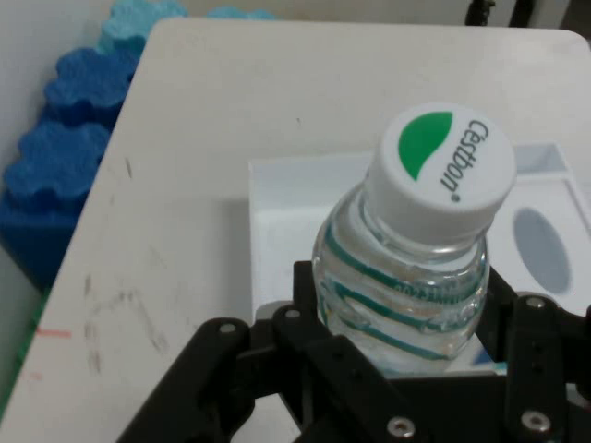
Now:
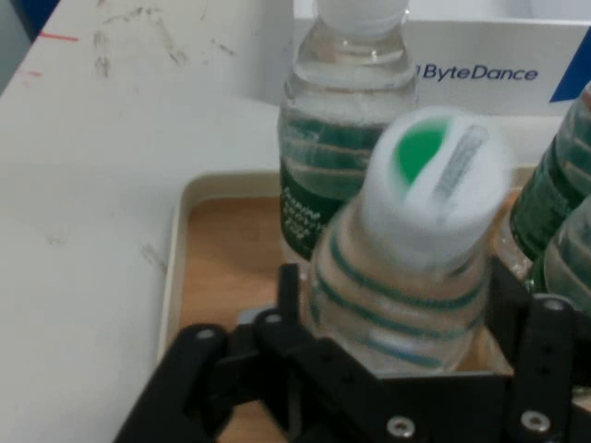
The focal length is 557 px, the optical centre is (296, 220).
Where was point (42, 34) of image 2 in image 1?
[39, 331]
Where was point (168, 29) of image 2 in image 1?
[148, 314]
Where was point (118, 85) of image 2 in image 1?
[109, 381]
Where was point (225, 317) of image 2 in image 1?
out of view
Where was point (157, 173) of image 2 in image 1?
out of view
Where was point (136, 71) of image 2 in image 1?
[123, 363]
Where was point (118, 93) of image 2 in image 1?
[109, 390]
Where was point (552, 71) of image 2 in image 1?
[466, 358]
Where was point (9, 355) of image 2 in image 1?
out of view
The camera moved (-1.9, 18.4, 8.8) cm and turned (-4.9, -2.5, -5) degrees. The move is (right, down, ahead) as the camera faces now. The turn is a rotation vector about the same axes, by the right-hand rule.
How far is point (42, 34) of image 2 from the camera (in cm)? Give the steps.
Same point in image 1: (39, 331)
Lens distortion: small
Without the rotation = (39, 331) rotated by (4.9, 2.5, 5) degrees = (64, 260)
Shift in y = 260 - 34 = 226 px
Pixels from centre = 260 - 220 = 40 px
Depth = (focal length * move down - pixels from centre * move ahead) / shift = (557 * 18.4 - 40 * 8.8) / 226 = (10248.8 - 352) / 226 = 9896.8 / 226 = 43.8 cm
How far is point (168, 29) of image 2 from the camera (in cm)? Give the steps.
Same point in image 1: (148, 314)
Lens distortion: small
Without the rotation = (148, 314) rotated by (4.9, 2.5, 5) degrees = (170, 253)
Shift in y = 253 - 29 = 224 px
Pixels from centre = 253 - 220 = 33 px
Depth = (focal length * move down - pixels from centre * move ahead) / shift = (557 * 18.4 - 33 * 8.8) / 224 = (10248.8 - 290.4) / 224 = 9958.4 / 224 = 44.5 cm
